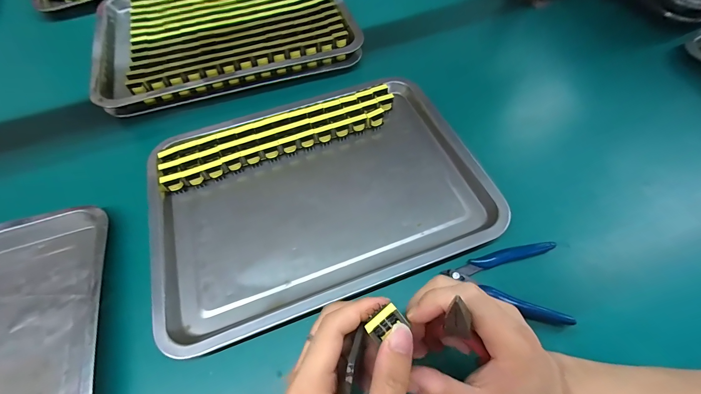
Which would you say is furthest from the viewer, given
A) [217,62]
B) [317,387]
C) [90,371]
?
[217,62]

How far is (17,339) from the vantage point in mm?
301

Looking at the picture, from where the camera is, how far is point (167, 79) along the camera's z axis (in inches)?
16.54

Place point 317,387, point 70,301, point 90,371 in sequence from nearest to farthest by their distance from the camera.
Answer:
1. point 317,387
2. point 90,371
3. point 70,301

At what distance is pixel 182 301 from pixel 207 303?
0.085 feet

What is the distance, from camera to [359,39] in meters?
0.470

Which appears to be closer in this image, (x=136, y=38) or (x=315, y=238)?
(x=315, y=238)

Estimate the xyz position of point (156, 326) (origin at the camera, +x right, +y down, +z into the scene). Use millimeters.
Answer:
(-183, 122, 285)

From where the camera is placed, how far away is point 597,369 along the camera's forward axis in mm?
231

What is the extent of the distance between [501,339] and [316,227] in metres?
0.215

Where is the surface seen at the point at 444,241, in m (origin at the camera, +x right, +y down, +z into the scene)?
(0.104, 0.049, 0.334)

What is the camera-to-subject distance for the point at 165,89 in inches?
16.80

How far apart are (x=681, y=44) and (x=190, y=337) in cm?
76.8

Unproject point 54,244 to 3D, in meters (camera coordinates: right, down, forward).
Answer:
(-0.343, 0.055, 0.350)

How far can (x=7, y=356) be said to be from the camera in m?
0.296

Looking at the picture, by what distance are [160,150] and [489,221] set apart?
0.419m

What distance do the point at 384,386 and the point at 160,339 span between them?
22.2 cm

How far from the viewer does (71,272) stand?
33.1cm

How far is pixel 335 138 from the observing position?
1.371ft

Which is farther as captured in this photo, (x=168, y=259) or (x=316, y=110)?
(x=316, y=110)

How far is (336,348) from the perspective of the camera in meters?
0.191

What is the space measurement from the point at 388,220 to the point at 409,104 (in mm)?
194

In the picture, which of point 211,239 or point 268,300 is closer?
point 268,300
